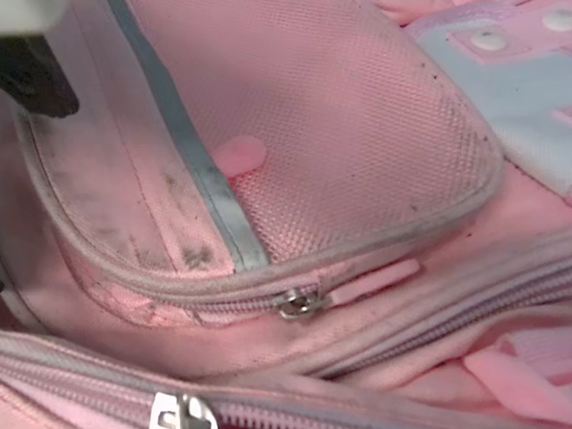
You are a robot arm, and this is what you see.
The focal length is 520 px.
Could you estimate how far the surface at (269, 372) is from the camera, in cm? ~12.7 centimetres
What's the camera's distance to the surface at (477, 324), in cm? ~14.0 centimetres
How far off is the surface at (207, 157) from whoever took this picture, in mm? ~163 millimetres
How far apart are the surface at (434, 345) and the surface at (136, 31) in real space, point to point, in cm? ~15.1 centimetres
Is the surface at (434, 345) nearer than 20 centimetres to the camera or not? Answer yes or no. yes
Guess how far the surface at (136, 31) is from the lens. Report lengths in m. ~0.203 metres
